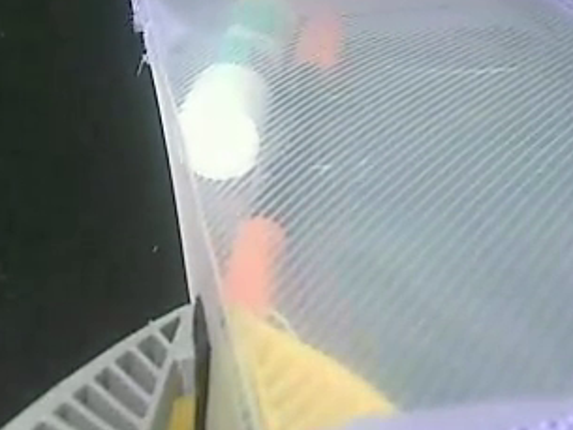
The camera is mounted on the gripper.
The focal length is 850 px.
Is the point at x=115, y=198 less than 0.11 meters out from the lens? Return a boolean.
false

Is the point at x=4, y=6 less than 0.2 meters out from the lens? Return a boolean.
false

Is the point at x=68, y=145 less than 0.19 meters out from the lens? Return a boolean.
false

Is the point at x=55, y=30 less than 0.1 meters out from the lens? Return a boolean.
false

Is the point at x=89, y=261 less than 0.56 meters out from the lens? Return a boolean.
true

